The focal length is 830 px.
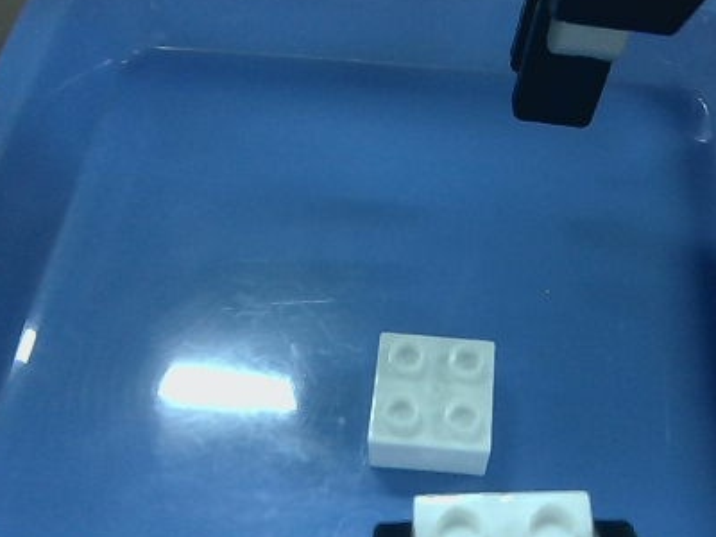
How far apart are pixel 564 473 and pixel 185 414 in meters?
0.11

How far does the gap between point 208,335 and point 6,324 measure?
59 mm

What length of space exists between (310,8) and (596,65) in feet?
0.43

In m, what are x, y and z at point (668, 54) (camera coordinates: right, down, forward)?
(0.112, -0.078, 0.293)

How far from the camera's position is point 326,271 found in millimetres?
264

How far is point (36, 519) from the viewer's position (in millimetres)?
227

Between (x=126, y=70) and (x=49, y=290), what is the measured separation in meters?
0.09

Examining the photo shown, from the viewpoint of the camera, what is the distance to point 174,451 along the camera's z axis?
235 millimetres

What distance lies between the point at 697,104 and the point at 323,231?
0.14 m

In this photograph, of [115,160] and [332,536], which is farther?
[115,160]

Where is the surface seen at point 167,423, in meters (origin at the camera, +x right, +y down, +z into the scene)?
(-0.053, 0.043, 0.240)

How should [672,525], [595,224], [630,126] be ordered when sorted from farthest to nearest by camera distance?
[630,126] → [595,224] → [672,525]

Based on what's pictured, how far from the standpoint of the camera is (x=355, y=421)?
0.24m

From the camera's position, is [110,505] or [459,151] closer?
[110,505]

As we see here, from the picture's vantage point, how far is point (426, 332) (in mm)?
251

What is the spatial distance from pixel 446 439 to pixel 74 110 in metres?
0.17

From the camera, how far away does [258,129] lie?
0.30 m

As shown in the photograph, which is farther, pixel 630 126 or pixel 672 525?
pixel 630 126

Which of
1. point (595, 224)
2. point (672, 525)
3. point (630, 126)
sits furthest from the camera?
point (630, 126)

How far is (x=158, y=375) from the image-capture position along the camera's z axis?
0.814ft

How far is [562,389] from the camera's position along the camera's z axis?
0.783 feet

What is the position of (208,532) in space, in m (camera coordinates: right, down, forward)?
(-0.039, 0.069, 0.223)

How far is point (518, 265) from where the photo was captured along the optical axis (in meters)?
0.26
